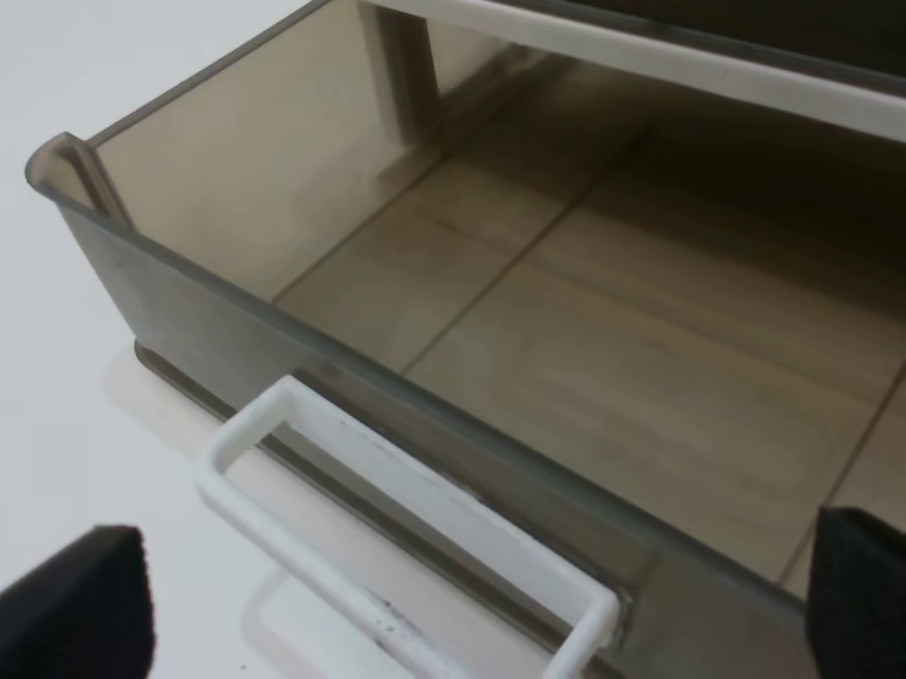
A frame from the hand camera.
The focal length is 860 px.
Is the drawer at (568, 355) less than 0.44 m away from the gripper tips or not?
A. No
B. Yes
B. Yes
